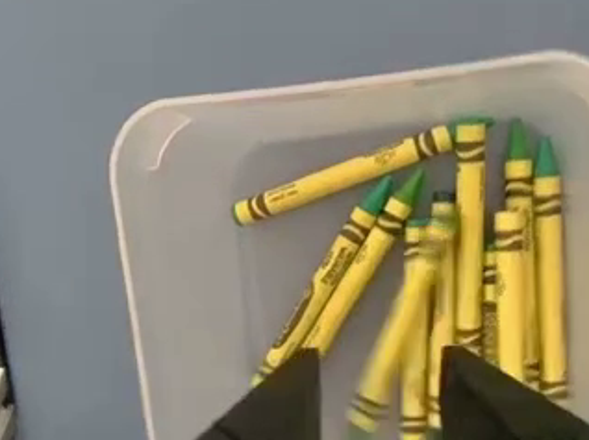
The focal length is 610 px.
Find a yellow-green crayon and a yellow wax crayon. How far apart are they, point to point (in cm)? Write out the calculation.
Yellow-green crayon: at (397, 156), depth ≈ 19.4 cm
Yellow wax crayon: at (508, 220), depth ≈ 18.9 cm
Difference in the image plane ≈ 4.0 cm
Depth difference = 19.4 − 18.9 = 0.5 cm
Total distance = √(difference in the image plane² + depth difference²) = √(4.0² + 0.5²) = 4.0 cm
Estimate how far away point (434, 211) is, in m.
0.195
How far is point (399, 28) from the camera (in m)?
0.193
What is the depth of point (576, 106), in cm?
18.4
